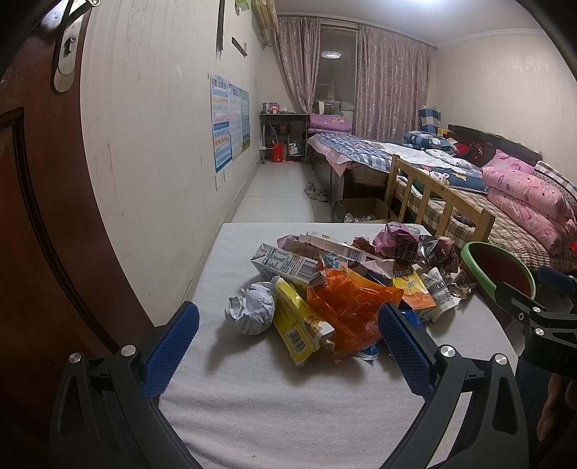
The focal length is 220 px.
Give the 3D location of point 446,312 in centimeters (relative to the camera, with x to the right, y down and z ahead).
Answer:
(26.2, 11.6, 29.1)

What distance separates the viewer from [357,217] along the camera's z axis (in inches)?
48.59

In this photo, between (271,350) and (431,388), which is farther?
(271,350)

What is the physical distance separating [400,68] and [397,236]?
378.1 centimetres

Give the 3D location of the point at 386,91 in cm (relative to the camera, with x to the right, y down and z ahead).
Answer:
(151.4, -237.3, 261.8)

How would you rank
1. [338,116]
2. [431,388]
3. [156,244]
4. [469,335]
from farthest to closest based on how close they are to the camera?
1. [338,116]
2. [156,244]
3. [469,335]
4. [431,388]

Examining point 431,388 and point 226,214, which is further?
point 226,214

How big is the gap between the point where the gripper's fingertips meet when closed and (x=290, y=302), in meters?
0.138

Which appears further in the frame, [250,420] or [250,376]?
[250,376]

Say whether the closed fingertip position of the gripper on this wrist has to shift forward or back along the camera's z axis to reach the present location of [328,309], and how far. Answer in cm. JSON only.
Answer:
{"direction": "forward", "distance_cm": 10.2}

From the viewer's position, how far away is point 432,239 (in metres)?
0.350

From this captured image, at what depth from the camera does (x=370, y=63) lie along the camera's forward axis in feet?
7.847

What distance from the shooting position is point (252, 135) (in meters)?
2.225

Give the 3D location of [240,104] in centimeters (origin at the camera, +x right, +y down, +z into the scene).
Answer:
(-41.7, -117.7, 158.1)

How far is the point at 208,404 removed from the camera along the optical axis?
185 mm

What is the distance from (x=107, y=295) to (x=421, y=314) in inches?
19.39

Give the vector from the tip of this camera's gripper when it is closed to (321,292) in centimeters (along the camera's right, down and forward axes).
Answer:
(3.5, 1.8, 10.5)

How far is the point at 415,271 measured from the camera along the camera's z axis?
1.078 ft

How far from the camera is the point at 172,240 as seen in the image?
2.377ft

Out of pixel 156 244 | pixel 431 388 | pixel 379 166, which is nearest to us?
pixel 431 388

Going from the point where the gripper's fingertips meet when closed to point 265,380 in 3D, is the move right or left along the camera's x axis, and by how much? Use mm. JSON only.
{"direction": "left", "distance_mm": 27}

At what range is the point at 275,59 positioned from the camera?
96.11 inches

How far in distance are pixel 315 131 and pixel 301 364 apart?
2930 millimetres

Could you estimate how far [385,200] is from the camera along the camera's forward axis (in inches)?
48.20

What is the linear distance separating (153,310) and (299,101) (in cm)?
322.5

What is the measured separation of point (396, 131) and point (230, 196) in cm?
298.7

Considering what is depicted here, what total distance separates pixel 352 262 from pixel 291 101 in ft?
10.867
